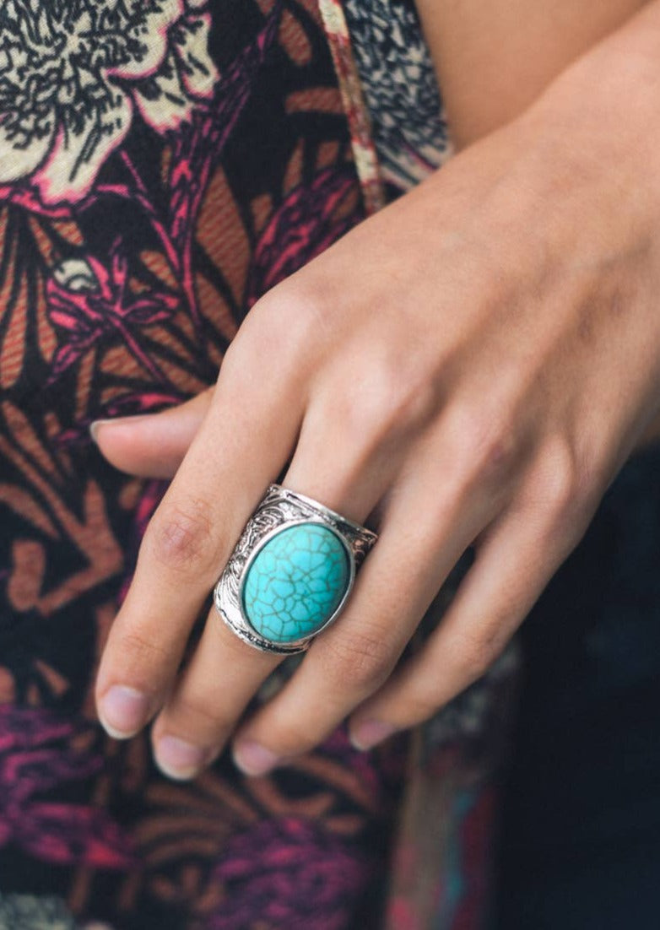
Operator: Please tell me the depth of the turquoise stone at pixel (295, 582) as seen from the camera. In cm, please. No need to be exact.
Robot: 24 centimetres
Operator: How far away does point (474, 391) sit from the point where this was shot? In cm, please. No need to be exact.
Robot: 25 centimetres
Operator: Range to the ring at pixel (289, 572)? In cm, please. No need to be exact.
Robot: 24 centimetres
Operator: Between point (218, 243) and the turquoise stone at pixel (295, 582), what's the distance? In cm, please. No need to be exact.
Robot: 7 centimetres
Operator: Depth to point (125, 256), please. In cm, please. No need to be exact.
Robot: 26 centimetres
